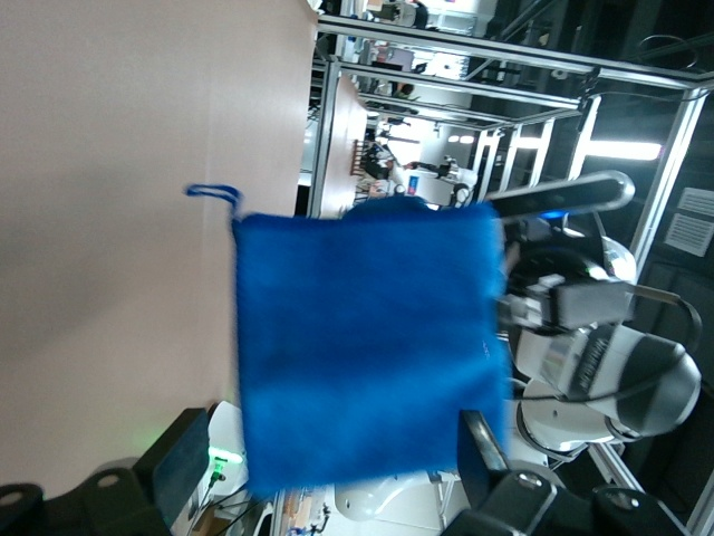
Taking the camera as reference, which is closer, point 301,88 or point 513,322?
point 513,322

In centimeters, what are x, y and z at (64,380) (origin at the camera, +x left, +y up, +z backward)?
(30.3, -11.0, -43.8)

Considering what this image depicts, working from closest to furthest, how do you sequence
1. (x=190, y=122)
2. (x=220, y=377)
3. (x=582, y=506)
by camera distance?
(x=582, y=506) < (x=190, y=122) < (x=220, y=377)

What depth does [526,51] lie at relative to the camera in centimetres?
122.0

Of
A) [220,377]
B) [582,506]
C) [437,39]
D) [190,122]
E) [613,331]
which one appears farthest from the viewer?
[437,39]

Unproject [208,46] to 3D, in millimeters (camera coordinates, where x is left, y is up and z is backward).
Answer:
(228, 338, -641)

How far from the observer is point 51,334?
0.41 metres

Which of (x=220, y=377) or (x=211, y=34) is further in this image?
(x=220, y=377)

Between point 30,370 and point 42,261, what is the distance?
0.10m

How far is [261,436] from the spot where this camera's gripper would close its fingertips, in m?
0.04

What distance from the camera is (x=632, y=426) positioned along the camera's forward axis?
32.0 cm

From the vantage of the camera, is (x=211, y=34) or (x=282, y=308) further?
(x=211, y=34)

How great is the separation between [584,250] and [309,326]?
0.780 ft

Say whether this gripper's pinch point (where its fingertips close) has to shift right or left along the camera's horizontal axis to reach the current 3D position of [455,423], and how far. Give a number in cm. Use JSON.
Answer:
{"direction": "right", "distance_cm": 5.5}

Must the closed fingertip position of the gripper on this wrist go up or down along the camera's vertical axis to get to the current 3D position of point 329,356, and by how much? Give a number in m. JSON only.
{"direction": "up", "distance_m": 0.025}

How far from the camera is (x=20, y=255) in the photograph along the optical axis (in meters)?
0.36

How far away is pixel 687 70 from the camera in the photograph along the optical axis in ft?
3.90

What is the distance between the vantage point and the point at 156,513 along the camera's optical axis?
0.09 m

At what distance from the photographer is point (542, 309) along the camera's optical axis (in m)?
0.29

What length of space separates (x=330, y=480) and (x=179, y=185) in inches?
21.31

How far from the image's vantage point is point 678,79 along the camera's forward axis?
119.3cm

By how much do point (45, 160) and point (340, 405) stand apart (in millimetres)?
354

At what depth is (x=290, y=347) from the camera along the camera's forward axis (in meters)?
0.19

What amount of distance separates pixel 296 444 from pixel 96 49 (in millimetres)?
427

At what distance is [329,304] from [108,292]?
0.40 m

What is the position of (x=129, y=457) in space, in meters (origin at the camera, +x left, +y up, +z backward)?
(0.321, -0.257, -0.597)

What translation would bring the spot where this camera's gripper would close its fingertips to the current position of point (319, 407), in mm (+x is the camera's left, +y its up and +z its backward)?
(8, 3, -25)
